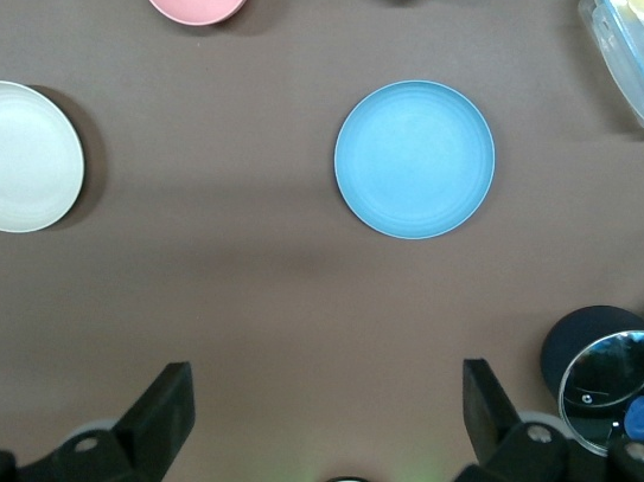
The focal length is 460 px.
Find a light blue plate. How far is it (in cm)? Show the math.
Pixel: (414, 160)
Edges: (333, 159), (495, 159)
Size in the image = 495 − 333 = 162 px
Physical size ≈ 20.5 cm
Depth = focal length × physical size / size in the image = 460 × 20.5 / 162 = 58.2 cm
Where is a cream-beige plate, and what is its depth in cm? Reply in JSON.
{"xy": [19, 158], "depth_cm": 60.3}
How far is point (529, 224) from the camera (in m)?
0.607
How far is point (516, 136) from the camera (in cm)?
58.9
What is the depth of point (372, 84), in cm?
58.5
